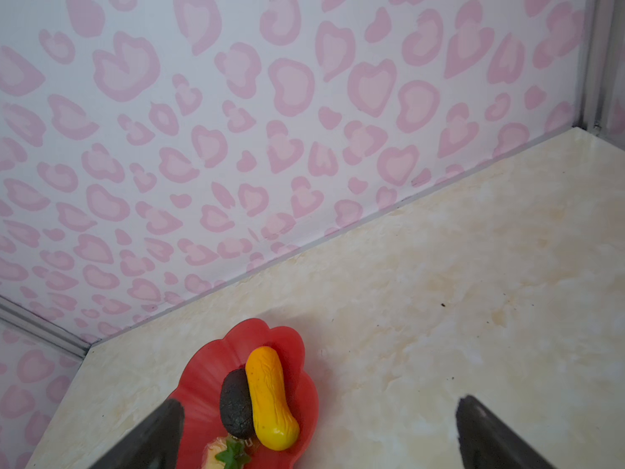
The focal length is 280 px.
Input: What does the dark avocado measure across?
Output: roughly 0.041 meters
Input: camera to the dark avocado distance pls
Output: roughly 0.355 meters
